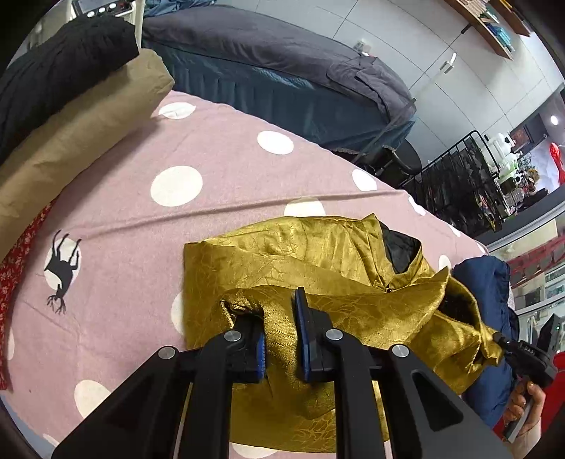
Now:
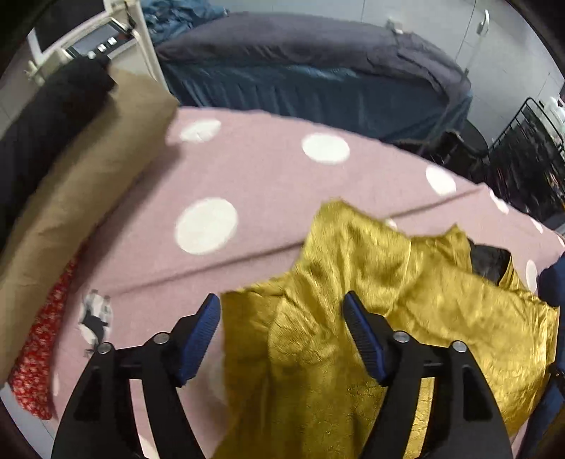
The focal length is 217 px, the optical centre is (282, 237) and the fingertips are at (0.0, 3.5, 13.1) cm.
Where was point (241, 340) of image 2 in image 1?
[200, 280]
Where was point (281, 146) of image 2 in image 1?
[241, 135]
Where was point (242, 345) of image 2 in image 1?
[199, 285]
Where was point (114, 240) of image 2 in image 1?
[91, 190]
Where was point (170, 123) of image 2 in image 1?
[163, 98]
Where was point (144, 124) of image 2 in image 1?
[146, 92]
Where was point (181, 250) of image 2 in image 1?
[155, 202]
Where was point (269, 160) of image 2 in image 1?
[231, 144]
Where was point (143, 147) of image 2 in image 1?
[140, 112]
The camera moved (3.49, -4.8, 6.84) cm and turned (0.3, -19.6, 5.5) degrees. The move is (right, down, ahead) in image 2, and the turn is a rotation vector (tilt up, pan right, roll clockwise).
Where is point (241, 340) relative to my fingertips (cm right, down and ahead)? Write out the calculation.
Match in image 1: (200, 280)
Lens distortion: too large to triangulate
Depth ~ 16.5 cm
Right of the camera ~ -3.4 cm
Down from the camera ~ 8.6 cm
Offset = (right, down, depth) - fingertips = (-3.4, 8.6, 16.5) - (0.0, 3.5, 13.1) = (-3.4, 5.1, 3.4) cm
Would the fingertips close on that exact spot? no
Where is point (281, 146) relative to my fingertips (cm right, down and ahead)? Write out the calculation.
Match in image 1: (241, 135)
Lens distortion: too large to triangulate
Depth ~ 29.0 cm
Right of the camera ~ -0.1 cm
Down from the camera ~ -13.0 cm
Offset = (right, down, depth) - fingertips = (-0.1, -13.0, 29.0) - (0.0, 3.5, 13.1) = (-0.1, -16.5, 15.9) cm
Would the fingertips close on that exact spot? no
